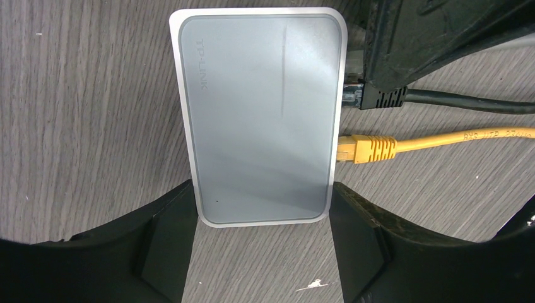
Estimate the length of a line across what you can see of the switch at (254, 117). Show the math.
Actual span: about 6.9 cm
Opposite edges: (183, 118), (340, 116)
Span in pixels = sqrt((340 - 183)^2 + (118 - 116)^2) = 157 px
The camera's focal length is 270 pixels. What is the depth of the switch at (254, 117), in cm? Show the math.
Depth = focal length * actual span / span in pixels = 270 * 6.9 / 157 = 11.9 cm
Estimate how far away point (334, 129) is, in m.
0.12
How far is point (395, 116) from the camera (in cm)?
14.7
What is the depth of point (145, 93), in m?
0.13
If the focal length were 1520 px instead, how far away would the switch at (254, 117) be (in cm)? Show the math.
Depth = focal length * actual span / span in pixels = 1520 * 6.9 / 157 = 66.8 cm
